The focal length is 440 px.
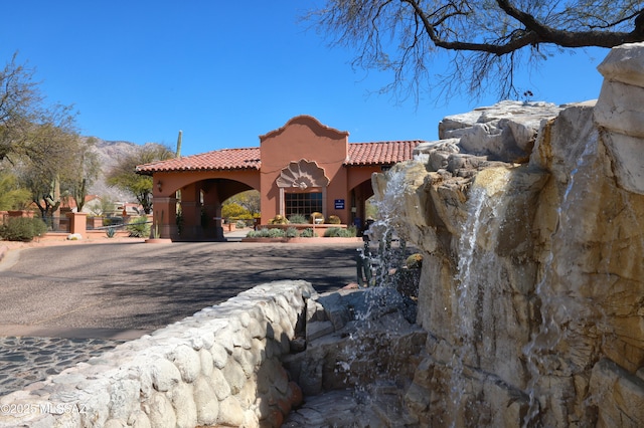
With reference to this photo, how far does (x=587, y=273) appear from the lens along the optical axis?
243cm

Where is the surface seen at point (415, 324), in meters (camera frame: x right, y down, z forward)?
(0.95, 1.13, 4.55)

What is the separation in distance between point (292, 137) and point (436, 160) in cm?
1674

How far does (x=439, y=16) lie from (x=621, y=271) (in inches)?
343

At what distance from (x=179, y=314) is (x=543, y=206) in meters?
5.37

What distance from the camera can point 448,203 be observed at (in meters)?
3.12

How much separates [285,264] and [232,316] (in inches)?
281

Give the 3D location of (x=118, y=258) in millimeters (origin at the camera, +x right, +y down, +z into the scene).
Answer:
(-6166, 1355, 13445)

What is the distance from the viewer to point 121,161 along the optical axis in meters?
39.9

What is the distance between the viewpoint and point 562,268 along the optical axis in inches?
99.3

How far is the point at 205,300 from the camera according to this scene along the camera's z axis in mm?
7422

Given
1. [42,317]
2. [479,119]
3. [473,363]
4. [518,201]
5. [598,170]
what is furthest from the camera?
[42,317]

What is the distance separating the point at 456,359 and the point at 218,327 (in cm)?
205

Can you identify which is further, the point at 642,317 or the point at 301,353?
the point at 301,353

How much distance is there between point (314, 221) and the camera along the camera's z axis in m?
18.7

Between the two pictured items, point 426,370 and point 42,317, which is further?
point 42,317

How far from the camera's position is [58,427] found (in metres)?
2.37

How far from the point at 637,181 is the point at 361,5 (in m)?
8.36

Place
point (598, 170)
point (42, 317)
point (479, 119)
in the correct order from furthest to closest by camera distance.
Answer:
point (42, 317), point (479, 119), point (598, 170)

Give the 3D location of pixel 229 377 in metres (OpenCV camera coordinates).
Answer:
(-0.80, 1.42, 3.86)

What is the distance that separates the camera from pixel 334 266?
10.7m

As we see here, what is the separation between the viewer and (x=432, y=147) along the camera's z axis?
14.3 ft

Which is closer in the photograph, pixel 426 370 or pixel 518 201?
pixel 518 201
